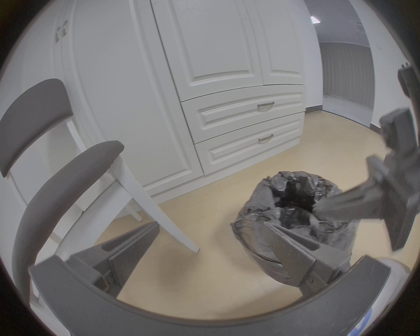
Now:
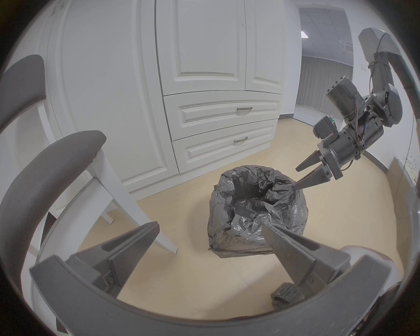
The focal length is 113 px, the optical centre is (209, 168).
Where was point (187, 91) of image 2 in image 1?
[204, 94]
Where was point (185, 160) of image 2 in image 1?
[209, 162]
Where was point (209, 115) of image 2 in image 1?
[229, 115]
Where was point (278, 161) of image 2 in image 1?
[308, 158]
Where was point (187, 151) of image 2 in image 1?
[210, 153]
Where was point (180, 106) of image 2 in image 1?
[198, 109]
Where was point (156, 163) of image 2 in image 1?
[181, 166]
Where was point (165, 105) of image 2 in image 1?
[184, 111]
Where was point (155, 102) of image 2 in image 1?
[174, 109]
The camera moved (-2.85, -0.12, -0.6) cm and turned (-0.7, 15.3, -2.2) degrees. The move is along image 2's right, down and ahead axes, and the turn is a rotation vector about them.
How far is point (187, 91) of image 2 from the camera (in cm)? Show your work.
In image 1: (204, 94)
Lens distortion: too large to triangulate
Estimated depth: about 37.6 cm
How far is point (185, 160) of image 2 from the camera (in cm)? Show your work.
In image 1: (209, 162)
Lens distortion: small
Corrected for the turn = (209, 162) rotated by (0.7, -15.3, 2.2) degrees = (178, 160)
Parallax in x = 178 - 185 = -7 px, too small to triangulate
Estimated depth: about 54.9 cm
